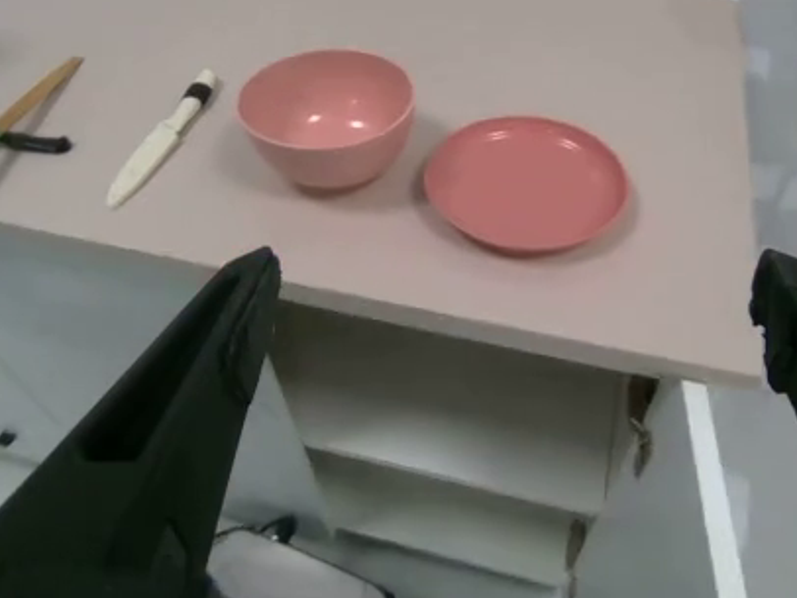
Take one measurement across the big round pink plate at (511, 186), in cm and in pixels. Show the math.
True span ≈ 16.9 cm
Endpoints: (425, 186), (627, 186)
Apparent span = 627 - 425 = 202 px
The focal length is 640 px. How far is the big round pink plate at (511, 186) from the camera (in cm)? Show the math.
Depth = focal length * true span / apparent span = 640 * 16.9 / 202 = 53.5 cm
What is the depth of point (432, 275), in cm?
49.2
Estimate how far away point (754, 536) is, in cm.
108.5
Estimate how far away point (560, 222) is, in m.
0.53
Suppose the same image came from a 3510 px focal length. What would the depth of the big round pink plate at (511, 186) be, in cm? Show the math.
Depth = focal length * true span / apparent span = 3510 * 16.9 / 202 = 293.7 cm
